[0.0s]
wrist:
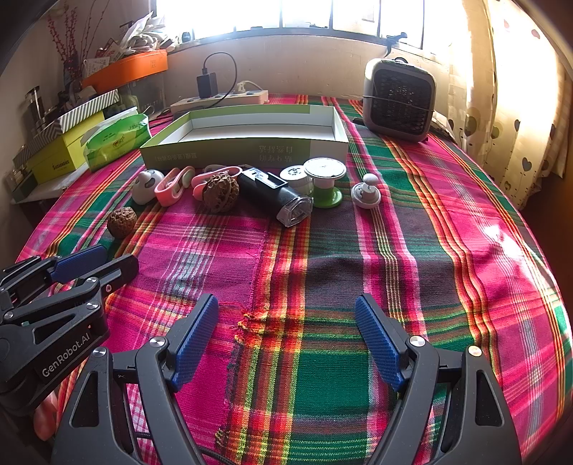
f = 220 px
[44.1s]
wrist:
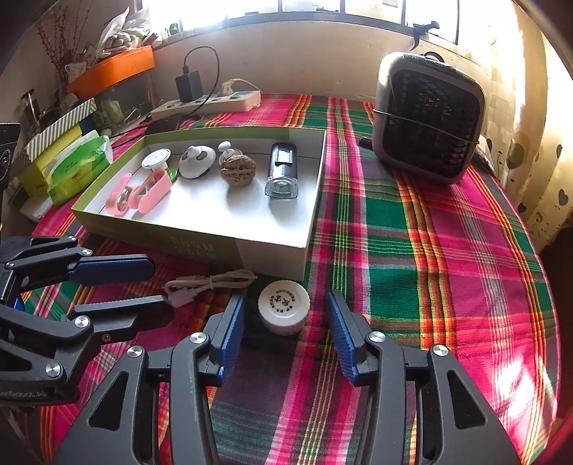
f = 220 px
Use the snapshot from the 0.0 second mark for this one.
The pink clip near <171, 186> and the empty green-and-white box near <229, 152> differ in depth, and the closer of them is the pink clip.
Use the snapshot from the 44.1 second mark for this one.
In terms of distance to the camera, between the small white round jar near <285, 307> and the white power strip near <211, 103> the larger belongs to the white power strip.
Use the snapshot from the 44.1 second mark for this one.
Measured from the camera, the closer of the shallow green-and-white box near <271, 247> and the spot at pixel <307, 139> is the shallow green-and-white box near <271, 247>.
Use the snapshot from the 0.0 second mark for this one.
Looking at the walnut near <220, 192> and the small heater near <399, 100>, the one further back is the small heater.
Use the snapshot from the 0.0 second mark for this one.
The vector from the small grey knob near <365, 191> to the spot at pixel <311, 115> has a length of 20 cm.
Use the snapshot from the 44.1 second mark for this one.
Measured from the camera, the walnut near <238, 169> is 18 cm away.
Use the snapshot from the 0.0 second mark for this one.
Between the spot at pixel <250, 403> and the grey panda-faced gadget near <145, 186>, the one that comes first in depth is the spot at pixel <250, 403>.
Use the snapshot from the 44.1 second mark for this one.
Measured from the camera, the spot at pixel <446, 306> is 12 cm away.
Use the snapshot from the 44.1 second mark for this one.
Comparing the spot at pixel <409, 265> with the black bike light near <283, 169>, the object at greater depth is the black bike light near <283, 169>.
